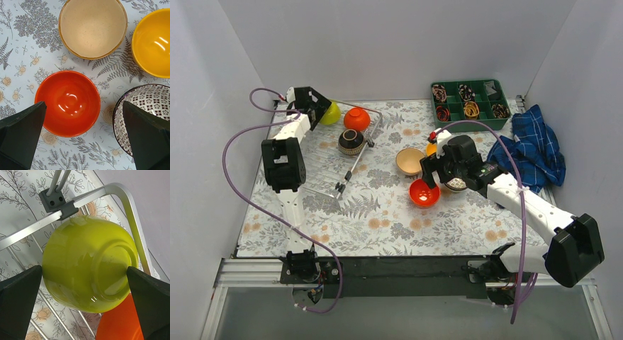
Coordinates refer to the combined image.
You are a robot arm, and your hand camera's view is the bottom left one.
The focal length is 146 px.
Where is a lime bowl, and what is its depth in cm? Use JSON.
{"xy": [81, 262], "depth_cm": 12.1}
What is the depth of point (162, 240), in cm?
29.9
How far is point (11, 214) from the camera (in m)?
0.17
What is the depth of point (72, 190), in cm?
20.5
